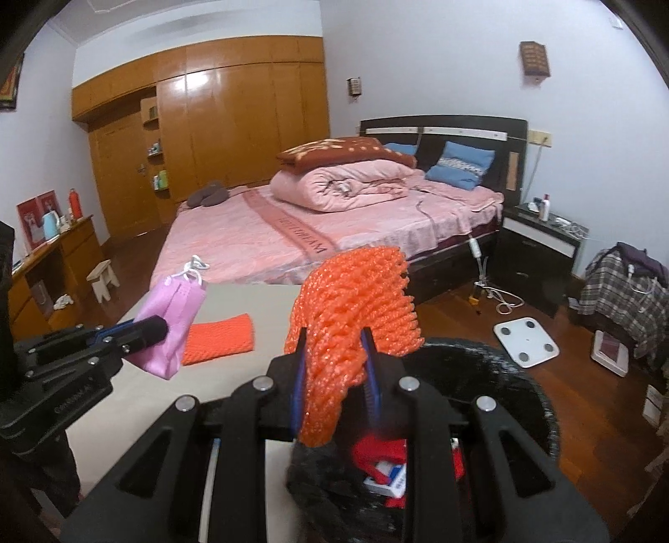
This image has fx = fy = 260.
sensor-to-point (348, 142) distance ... 1.3 m
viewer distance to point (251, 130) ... 2.8 m
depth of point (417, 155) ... 2.0 m
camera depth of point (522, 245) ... 1.1 m
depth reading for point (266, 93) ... 2.6 m
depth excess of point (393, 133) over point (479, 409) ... 2.1 m
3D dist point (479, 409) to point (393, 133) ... 2.6 m
